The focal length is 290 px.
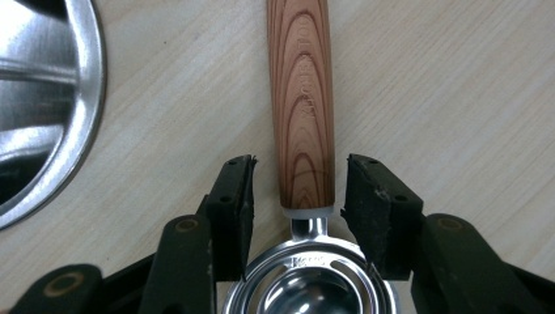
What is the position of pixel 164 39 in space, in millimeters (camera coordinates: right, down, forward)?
(-45, -47, 113)

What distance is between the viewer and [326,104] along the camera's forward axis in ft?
0.340

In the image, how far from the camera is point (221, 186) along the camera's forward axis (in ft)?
0.256

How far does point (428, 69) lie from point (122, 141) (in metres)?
0.134

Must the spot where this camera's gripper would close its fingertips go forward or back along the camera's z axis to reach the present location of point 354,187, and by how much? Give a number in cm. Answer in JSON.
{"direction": "back", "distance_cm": 2.1}

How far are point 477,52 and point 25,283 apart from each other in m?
0.220

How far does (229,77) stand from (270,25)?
2.7 cm

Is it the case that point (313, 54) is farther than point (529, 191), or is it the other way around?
point (529, 191)

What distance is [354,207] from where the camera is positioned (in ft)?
0.306

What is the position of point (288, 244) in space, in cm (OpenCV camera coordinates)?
(0.4, 3.3, 10.7)

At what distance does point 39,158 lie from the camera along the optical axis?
0.362 ft

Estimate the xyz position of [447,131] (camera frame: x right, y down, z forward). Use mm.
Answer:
(76, -12, 127)

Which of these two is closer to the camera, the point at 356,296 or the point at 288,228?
the point at 356,296

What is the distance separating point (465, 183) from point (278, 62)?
0.338ft

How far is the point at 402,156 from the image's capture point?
0.417ft

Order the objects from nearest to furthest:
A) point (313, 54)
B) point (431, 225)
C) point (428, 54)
point (431, 225)
point (313, 54)
point (428, 54)

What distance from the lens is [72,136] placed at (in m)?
0.111

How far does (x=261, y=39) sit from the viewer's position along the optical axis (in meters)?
0.116

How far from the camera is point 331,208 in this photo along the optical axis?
9.8cm

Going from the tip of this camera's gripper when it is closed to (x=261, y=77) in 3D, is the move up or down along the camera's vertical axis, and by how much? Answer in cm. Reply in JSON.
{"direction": "up", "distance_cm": 4.0}

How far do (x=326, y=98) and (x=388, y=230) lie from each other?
52mm

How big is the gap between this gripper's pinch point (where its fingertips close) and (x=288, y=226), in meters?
0.028

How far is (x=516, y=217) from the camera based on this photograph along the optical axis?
0.136 meters

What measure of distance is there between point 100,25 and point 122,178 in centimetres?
6.1

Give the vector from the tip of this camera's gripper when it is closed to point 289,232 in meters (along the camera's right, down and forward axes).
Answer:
(-0.004, 0.026, 0.014)

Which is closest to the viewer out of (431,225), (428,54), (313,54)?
(431,225)
